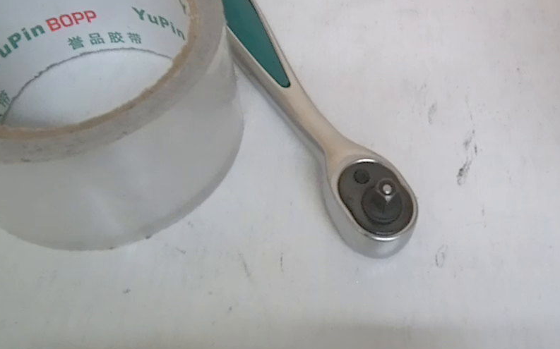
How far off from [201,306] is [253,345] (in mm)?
20

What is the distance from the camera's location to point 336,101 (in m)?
0.19

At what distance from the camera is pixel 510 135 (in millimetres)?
179

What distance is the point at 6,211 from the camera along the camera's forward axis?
5.92 inches

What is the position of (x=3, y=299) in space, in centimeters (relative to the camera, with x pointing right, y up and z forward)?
(-8.0, -3.6, 15.9)

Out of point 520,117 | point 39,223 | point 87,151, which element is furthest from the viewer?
point 520,117

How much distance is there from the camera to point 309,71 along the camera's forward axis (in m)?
0.20

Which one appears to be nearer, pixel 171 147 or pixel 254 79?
pixel 171 147

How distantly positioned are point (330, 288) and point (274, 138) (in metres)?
0.06

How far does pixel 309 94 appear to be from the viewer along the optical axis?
0.643ft

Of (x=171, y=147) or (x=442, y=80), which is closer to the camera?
(x=171, y=147)

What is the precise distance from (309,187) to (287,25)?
81 millimetres

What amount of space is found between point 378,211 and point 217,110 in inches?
2.31

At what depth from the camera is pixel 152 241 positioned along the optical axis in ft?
0.54

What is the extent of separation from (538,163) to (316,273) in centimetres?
9.7

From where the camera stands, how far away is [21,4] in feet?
0.62

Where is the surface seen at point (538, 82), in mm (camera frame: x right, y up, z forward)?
(115, 38, 194)

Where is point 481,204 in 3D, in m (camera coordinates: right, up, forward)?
(0.075, -0.010, 0.164)

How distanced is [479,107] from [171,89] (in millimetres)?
123

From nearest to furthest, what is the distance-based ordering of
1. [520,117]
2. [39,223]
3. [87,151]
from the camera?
1. [87,151]
2. [39,223]
3. [520,117]

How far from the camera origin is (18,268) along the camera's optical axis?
164 millimetres

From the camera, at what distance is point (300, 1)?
22.7 cm

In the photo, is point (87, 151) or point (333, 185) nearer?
point (87, 151)
